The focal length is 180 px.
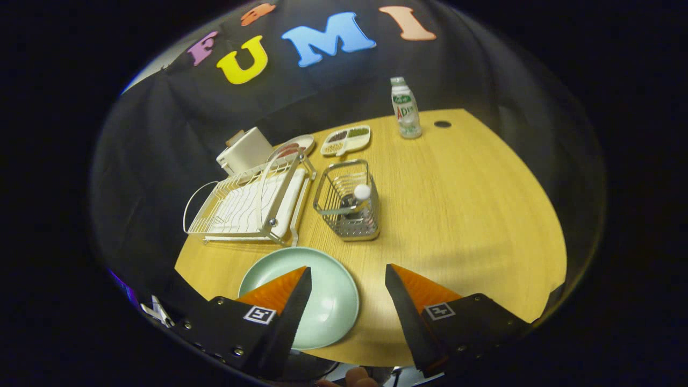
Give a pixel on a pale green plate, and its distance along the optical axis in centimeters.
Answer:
(322, 293), 22.6 centimeters

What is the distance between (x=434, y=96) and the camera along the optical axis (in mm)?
548

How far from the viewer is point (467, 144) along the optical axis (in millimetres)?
338

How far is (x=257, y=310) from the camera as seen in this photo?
6.2cm

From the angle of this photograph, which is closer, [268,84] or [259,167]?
[259,167]

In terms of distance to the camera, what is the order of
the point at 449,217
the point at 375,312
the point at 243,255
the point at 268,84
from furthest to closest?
the point at 268,84
the point at 243,255
the point at 449,217
the point at 375,312

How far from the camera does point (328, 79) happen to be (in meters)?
0.561

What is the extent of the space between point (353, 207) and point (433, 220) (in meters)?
0.133

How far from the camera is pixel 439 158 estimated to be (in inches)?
13.27

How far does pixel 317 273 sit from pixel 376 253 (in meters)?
0.097

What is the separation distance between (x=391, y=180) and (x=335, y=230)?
16.5 centimetres

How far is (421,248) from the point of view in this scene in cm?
22.9

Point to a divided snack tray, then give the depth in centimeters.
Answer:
(346,140), 49.5 centimeters

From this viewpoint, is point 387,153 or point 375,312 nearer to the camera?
point 375,312

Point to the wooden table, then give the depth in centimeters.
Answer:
[462,214], 23.6 centimeters

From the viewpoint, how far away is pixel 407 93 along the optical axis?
0.319m

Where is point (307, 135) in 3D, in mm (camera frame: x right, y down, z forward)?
(-160, -284, 618)

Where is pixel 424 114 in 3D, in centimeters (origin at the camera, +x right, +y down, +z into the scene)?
(26.4, -35.0, 51.2)

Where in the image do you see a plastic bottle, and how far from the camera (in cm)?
(406,110), 35.5 cm

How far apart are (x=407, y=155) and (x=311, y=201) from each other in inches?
9.91

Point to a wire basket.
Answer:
(349, 201)

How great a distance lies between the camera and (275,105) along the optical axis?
0.659 m

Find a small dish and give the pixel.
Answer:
(295, 145)
